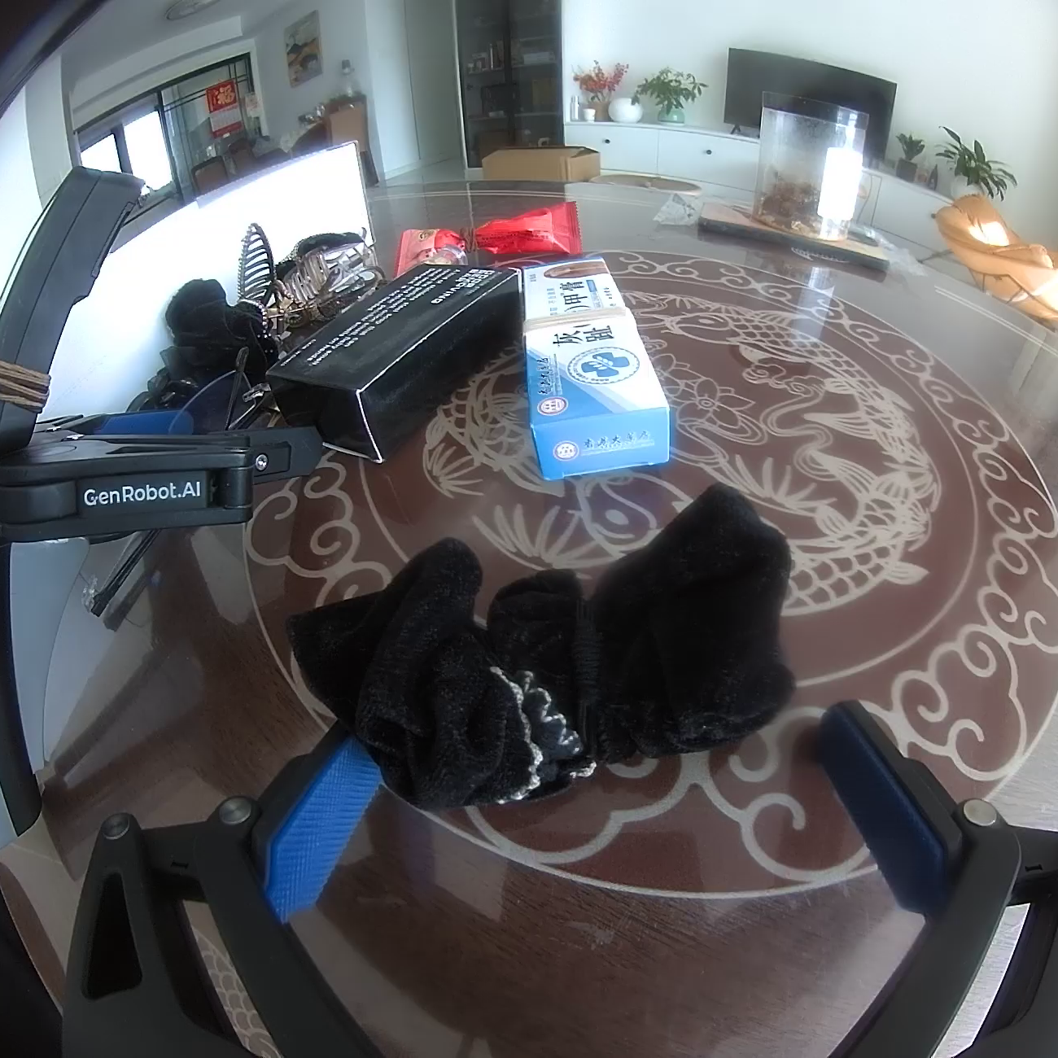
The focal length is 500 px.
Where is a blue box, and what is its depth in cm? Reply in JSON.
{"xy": [597, 405], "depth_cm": 14.1}
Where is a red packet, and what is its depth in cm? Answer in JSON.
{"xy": [548, 229], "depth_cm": 26.7}
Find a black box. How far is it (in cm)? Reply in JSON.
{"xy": [372, 376], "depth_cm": 14.0}
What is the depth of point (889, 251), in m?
0.315
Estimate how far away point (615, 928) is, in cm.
8.5
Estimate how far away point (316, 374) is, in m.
0.143
